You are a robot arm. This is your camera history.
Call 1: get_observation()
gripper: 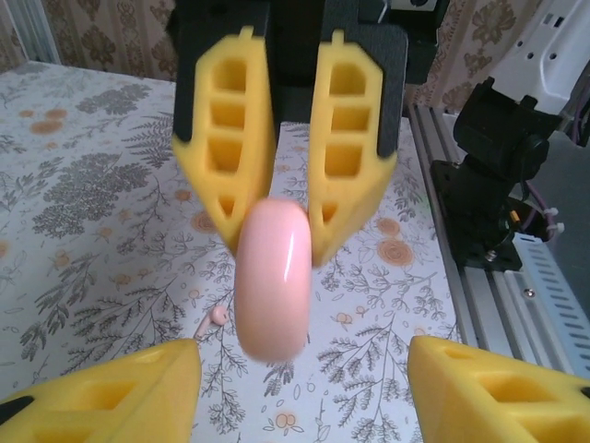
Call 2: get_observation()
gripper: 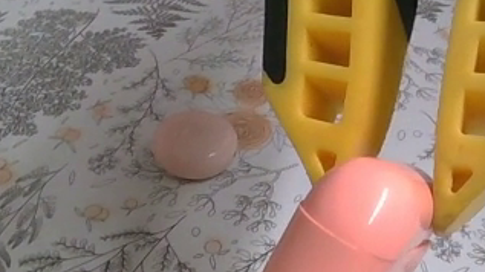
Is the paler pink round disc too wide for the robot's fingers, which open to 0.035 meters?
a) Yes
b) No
a
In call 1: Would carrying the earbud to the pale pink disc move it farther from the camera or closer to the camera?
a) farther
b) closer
b
